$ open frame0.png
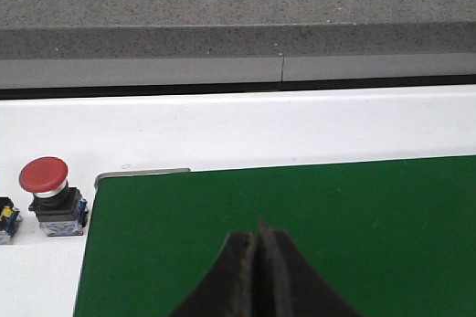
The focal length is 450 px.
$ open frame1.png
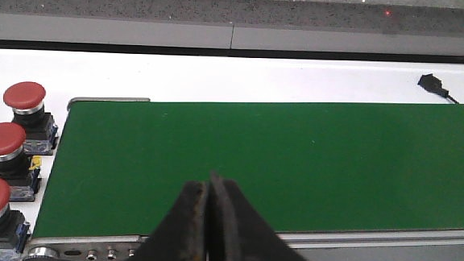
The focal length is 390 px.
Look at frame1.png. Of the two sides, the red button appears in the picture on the left.
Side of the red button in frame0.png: left.
